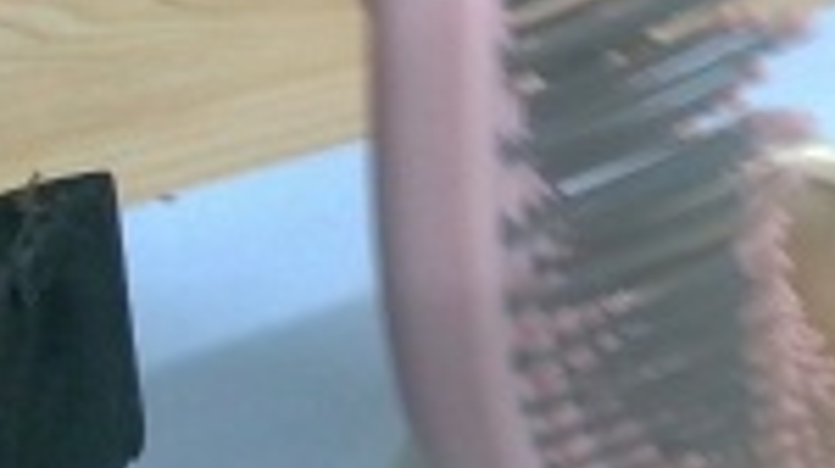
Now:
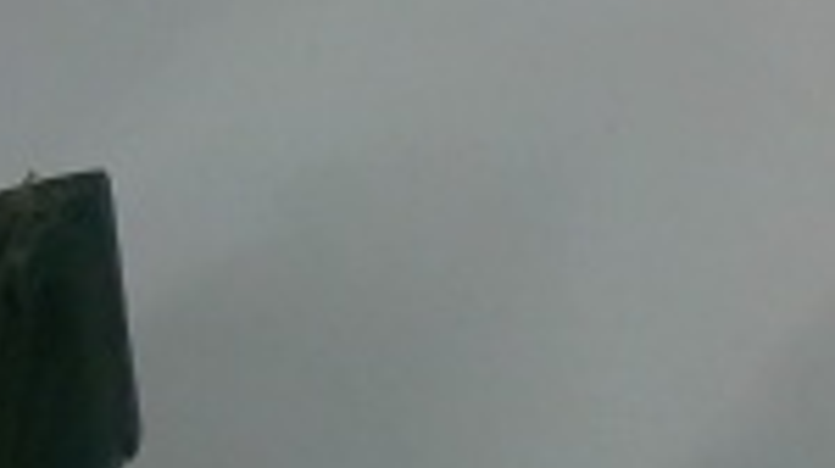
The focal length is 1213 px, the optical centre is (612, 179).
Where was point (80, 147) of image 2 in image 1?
out of view
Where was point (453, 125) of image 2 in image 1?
out of view
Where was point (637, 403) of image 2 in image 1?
out of view
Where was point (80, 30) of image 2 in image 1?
out of view
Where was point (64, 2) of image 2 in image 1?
out of view
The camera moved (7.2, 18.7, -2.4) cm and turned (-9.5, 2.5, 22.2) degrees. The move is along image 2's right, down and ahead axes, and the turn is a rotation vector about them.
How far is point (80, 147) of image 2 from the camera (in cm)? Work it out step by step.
Match in image 1: out of view, so can't triangulate
Depth by eye ≈ 19.4 cm
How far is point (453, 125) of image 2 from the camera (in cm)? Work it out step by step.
Match in image 1: out of view, so can't triangulate
Depth by eye ≈ 20.6 cm
